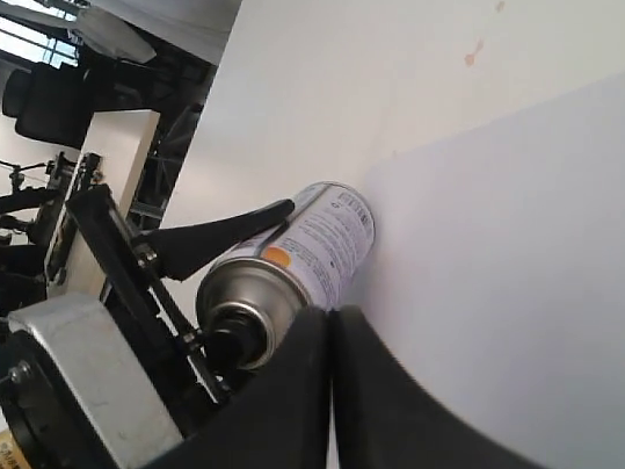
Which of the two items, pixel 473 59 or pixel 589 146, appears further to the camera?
pixel 473 59

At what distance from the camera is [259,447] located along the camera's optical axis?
0.066m

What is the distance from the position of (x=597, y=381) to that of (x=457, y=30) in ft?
0.690

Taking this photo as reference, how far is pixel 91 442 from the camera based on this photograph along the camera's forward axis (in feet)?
0.523

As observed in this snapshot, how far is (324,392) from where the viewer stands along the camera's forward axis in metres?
0.090

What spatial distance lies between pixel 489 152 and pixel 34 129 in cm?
374.1

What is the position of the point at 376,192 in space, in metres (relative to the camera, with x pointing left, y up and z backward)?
(-0.040, 0.027, -0.357)

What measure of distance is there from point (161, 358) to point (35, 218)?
310.8 centimetres

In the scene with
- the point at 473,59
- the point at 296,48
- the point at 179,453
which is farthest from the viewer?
the point at 296,48

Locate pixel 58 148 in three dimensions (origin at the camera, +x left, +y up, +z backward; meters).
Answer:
(1.814, 0.619, -4.135)

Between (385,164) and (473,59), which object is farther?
(385,164)

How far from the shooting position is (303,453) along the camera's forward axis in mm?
65

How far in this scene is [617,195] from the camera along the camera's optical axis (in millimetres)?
221

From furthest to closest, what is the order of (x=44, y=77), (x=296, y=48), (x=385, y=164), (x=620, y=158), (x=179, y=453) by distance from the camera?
(x=44, y=77) → (x=296, y=48) → (x=385, y=164) → (x=620, y=158) → (x=179, y=453)

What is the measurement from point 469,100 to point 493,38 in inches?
1.35

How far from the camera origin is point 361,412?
0.076 m

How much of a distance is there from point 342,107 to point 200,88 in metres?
3.605

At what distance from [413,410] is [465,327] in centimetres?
20.3

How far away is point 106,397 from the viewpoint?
161mm

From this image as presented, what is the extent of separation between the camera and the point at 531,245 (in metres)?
0.249

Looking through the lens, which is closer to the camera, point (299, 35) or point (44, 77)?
point (299, 35)

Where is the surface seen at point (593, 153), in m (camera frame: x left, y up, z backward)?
(-0.115, 0.033, -0.234)

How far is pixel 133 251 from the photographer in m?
0.226
